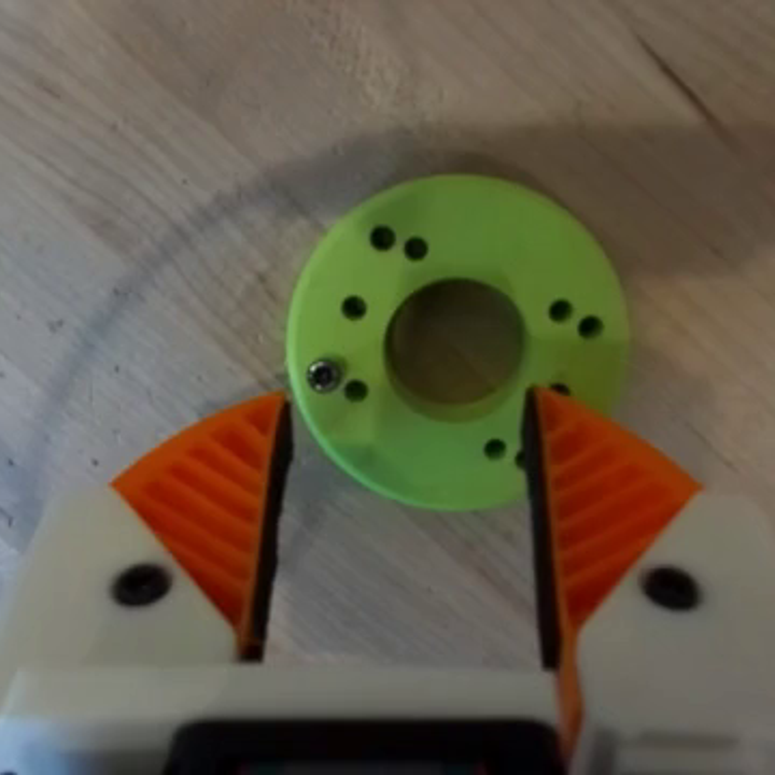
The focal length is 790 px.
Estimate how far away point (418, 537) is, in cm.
23.7
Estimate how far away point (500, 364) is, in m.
0.22
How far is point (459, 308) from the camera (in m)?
0.22
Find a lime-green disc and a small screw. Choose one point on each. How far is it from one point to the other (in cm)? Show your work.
Lime-green disc: pixel (453, 227), depth: about 20.2 cm
Small screw: pixel (323, 373), depth: about 20.5 cm
Offset in the image plane: about 5.0 cm
Depth offset = 20.5 - 20.2 = 0.3 cm
Distance = sqrt(offset in the image plane^2 + depth offset^2) = sqrt(5.0^2 + 0.3^2) = 5.0 cm
